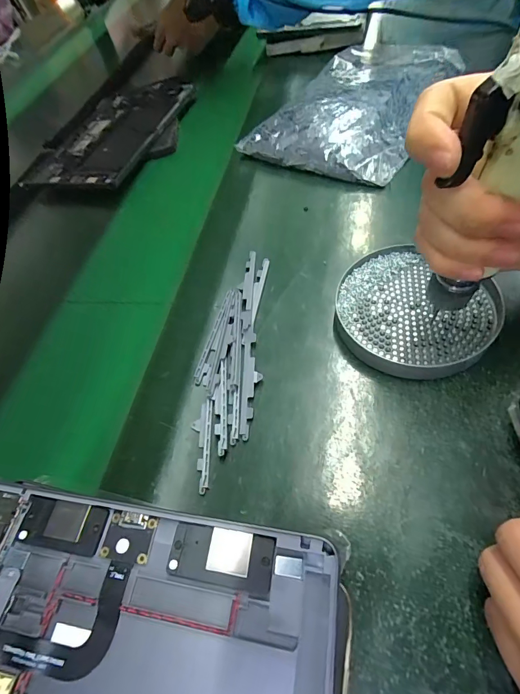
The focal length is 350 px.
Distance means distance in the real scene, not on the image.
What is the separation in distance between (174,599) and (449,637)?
14.2cm

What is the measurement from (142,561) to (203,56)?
739 mm

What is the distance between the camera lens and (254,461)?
23.7 centimetres

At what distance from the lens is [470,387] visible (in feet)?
0.785

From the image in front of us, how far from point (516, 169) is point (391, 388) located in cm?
14.3

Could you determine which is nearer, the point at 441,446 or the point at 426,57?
the point at 441,446

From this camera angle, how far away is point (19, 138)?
1.011 meters

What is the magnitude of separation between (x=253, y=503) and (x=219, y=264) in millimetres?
215

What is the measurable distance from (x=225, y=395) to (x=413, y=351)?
139mm

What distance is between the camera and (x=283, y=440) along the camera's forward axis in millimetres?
242

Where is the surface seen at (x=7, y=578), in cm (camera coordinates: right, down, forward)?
(-10.2, 9.3, 14.3)

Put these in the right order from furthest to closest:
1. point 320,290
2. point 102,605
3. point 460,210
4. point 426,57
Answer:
point 426,57, point 320,290, point 460,210, point 102,605

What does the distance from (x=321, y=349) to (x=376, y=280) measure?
0.248 feet

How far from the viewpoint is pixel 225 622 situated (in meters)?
0.126

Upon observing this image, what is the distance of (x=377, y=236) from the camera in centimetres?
32.8

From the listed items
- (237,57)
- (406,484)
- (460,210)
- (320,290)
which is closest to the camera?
(460,210)

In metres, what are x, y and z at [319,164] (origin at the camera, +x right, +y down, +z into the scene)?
(0.064, -0.198, 0.383)

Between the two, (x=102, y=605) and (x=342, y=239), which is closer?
(x=102, y=605)

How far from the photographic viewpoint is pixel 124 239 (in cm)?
47.4

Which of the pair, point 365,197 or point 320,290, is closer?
point 320,290

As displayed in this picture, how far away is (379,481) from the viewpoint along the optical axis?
0.715 ft

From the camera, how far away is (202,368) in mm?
276

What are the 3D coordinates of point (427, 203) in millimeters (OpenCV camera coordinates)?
(86, -73, 181)
